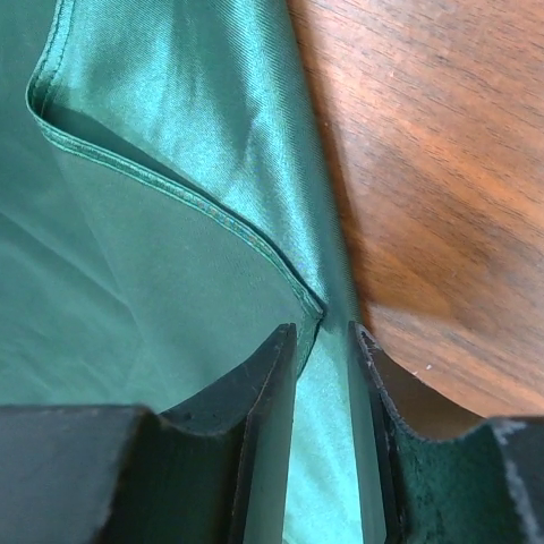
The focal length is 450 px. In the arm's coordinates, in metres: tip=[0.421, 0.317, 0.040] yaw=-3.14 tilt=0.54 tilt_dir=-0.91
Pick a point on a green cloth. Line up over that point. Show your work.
Green cloth: pixel (145, 218)
Spot straight below the gripper: (339, 305)
Error right in the image ≈ -0.082 m
Error up in the image ≈ 0.025 m
Image right, in the arm's axes = (cos(yaw), sin(yaw)) = (cos(-3.14), sin(-3.14)) = (-1.000, -0.002)
Image up, in the arm's axes = (-sin(yaw), cos(yaw)) = (0.002, -1.000)
Move = error right × image right + error up × image up = -0.082 × (-1.000, -0.002) + 0.025 × (0.002, -1.000) = (0.082, -0.025) m
Goal = tip + move = (0.421, 0.317) + (0.082, -0.025) = (0.503, 0.292) m
Length of the move = √(0.082² + (-0.025)²) = 0.086 m
Lined up before moving (within 0.02 m)? 0.086 ≥ 0.02, so no
